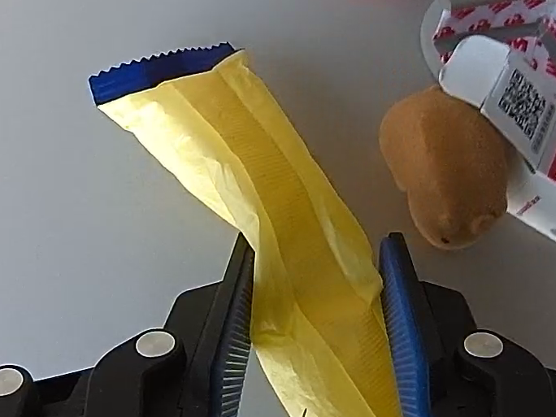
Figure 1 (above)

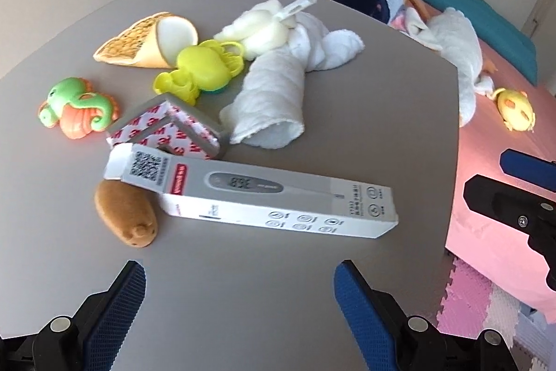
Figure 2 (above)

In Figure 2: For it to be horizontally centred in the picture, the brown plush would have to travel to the right.
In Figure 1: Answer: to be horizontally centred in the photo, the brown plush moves left.
